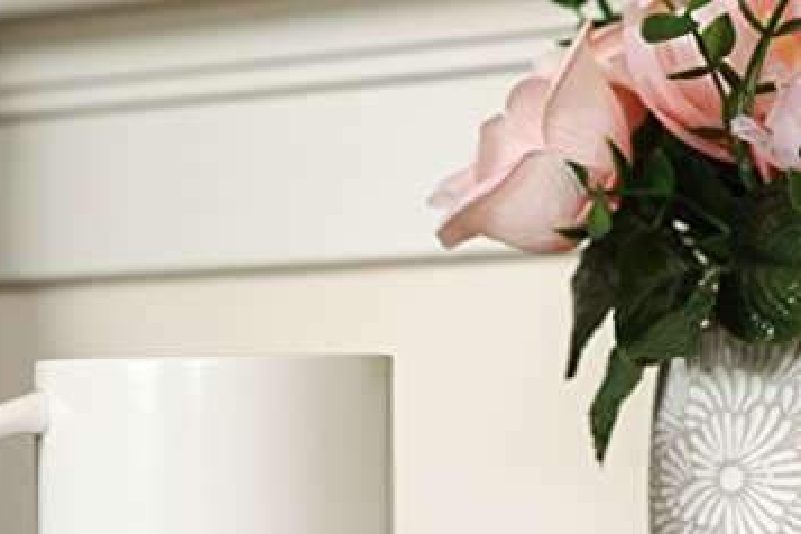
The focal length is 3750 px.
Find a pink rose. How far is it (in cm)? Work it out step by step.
Position in the image: (541, 158)
Edge pixels: (449, 247), (609, 77)
Span in the image = √((609 − 449)² + (247 − 77)²) = 233 px
Physical span ≈ 6.3 cm
Distance from the camera = focal length × physical span / span in the image = 3750 × 6.3 / 233 = 101.4 cm
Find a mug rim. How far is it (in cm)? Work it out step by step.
Position in the image: (196, 360)
Edge pixels: (34, 364), (389, 355)
Span in the image = √((389 − 34)² + (364 − 355)²) = 355 px
Physical span ≈ 8.8 cm
Distance from the camera = focal length × physical span / span in the image = 3750 × 8.8 / 355 = 93.0 cm
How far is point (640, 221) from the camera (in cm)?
101.7
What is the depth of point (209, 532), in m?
0.923
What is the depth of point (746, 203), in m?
1.001
